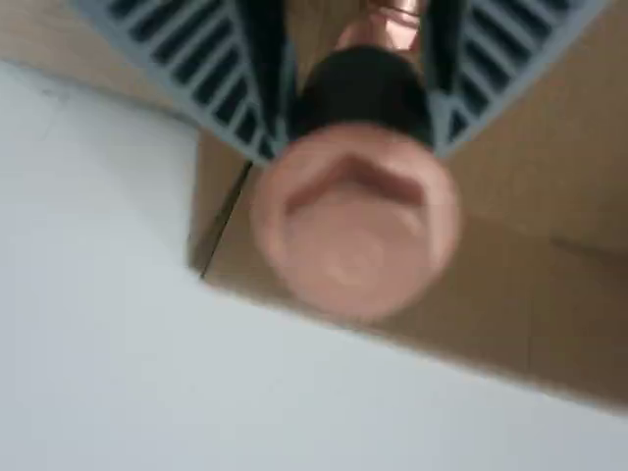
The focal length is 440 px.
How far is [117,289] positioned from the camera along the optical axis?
0.281m

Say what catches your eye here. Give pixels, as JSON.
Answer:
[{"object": "black sleeve", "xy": [363, 93]}]
